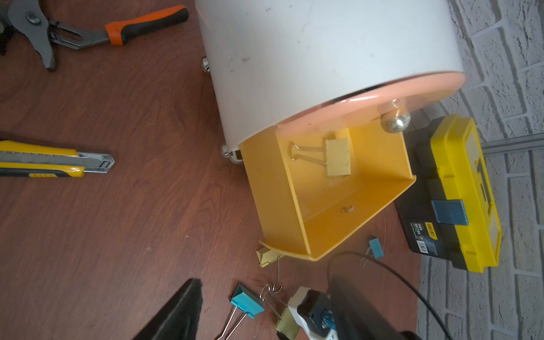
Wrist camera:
sideways and vertical correction to aim the gripper at the yellow utility knife?
1. 8.5 inches to the left and 0.4 inches up
2. 8.5 inches to the right and 0.4 inches up
=> 1. 8.5 inches to the left and 0.4 inches up
sideways and vertical correction to aim the gripper at the binder clip at 244,301?
1. 1.4 inches to the left and 8.0 inches down
2. 1.4 inches to the right and 8.0 inches down
3. 1.4 inches to the right and 8.0 inches up
4. 1.4 inches to the left and 8.0 inches up
=> 1. 1.4 inches to the left and 8.0 inches down
How far is the binder clip at 244,301 from where the picture was taken?
1. 2.3 inches
2. 6.7 inches
3. 11.3 inches
4. 4.0 inches
=> 3. 11.3 inches
how far forward must the claw go to be level with the yellow utility knife
1. 8.9 inches
2. 4.4 inches
=> 2. 4.4 inches
